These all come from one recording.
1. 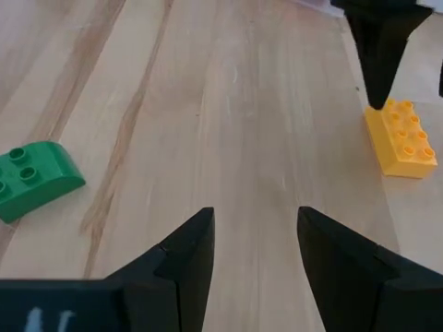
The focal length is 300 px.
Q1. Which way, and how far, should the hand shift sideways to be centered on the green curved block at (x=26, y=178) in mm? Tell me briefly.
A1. Probably 113 mm left.

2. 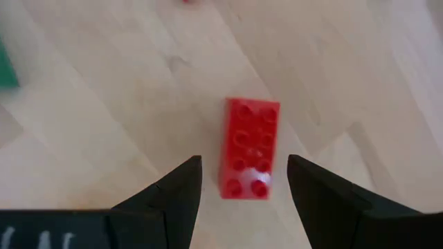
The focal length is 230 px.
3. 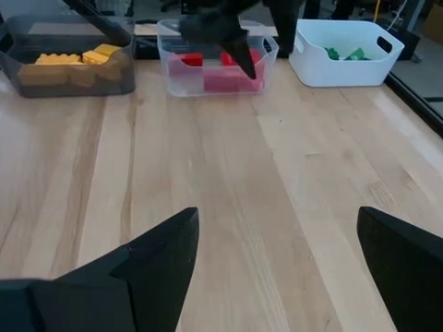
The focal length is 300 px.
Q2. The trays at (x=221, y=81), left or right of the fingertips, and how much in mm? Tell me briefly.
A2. Close to 54 mm left.

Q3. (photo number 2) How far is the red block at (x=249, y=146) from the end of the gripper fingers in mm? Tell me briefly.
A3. Close to 12 mm.

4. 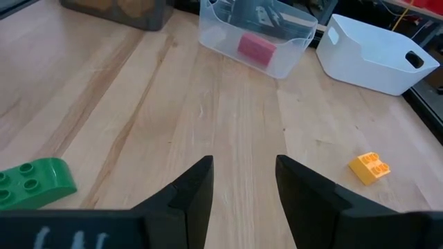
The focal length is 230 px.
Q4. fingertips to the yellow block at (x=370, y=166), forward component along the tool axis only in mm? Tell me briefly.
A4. Around 128 mm forward.

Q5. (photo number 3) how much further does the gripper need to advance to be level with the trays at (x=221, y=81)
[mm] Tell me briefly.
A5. About 394 mm, forward only.

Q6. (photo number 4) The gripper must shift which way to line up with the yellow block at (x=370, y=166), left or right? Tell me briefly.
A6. Right, I think.

